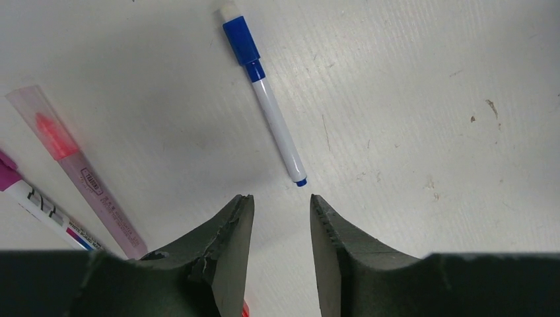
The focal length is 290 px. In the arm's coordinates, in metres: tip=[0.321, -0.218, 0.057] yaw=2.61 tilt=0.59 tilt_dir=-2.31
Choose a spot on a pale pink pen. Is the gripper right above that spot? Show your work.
Pale pink pen: at (26, 98)
Spot straight below the gripper: (273, 171)
Error right in the picture ≈ -0.128 m
Error up in the picture ≈ 0.049 m
Picture right, in the arm's axes = (cos(yaw), sin(yaw)) = (cos(2.61), sin(2.61)) = (-0.862, 0.507)
Picture up, in the arm's axes = (-sin(yaw), cos(yaw)) = (-0.507, -0.862)
Move = error right × picture right + error up × picture up = -0.128 × (-0.862, 0.507) + 0.049 × (-0.507, -0.862) = (0.085, -0.107) m
Goal = tip + move = (0.321, -0.218) + (0.085, -0.107) = (0.406, -0.325) m
Distance to move = √(0.085² + (-0.107)²) = 0.137 m
Lined up (within 0.02 m)? 0.137 ≥ 0.02, so no
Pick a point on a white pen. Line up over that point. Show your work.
White pen: at (236, 29)
Spot straight below the gripper: (273, 171)
Error right in the picture ≈ -0.020 m
Error up in the picture ≈ 0.082 m
Picture right, in the arm's axes = (cos(yaw), sin(yaw)) = (cos(2.61), sin(2.61)) = (-0.862, 0.507)
Picture up, in the arm's axes = (-sin(yaw), cos(yaw)) = (-0.507, -0.862)
Move = error right × picture right + error up × picture up = -0.020 × (-0.862, 0.507) + 0.082 × (-0.507, -0.862) = (-0.024, -0.081) m
Goal = tip + move = (0.321, -0.218) + (-0.024, -0.081) = (0.297, -0.299) m
Distance to move = √((-0.024)² + (-0.081)²) = 0.084 m
Lined up already (within 0.02 m)? 0.084 ≥ 0.02, so no
